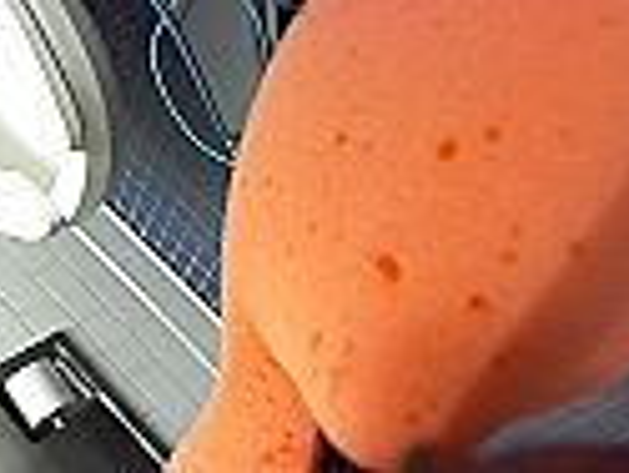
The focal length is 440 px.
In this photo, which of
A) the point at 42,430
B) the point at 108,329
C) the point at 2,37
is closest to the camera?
the point at 2,37

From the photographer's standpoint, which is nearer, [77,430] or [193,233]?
[77,430]

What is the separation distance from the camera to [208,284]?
1013mm

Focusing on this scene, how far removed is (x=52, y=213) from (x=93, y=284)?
494mm

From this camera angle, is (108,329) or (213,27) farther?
(108,329)

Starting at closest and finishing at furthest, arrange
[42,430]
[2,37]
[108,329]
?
[2,37] < [42,430] < [108,329]

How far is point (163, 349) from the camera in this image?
3.113 feet

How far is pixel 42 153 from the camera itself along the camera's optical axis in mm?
635

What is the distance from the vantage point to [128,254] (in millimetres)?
1058

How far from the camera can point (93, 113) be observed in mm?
471

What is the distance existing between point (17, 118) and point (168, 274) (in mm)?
514

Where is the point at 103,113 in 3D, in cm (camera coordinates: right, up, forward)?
(-23.5, 13.7, 47.4)

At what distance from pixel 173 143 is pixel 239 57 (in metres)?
0.506

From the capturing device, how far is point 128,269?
1032mm

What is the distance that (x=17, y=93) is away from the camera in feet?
2.068

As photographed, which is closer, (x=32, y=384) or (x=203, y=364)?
(x=32, y=384)

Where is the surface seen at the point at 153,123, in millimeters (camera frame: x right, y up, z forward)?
(-341, 240, 910)

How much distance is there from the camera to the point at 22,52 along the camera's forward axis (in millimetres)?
442

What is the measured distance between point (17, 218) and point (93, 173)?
0.151 m

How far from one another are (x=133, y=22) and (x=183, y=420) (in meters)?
0.798

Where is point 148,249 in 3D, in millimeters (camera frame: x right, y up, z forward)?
(-420, -32, 1085)

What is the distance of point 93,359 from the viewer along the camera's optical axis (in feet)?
2.868

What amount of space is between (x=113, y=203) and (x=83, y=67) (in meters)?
0.679
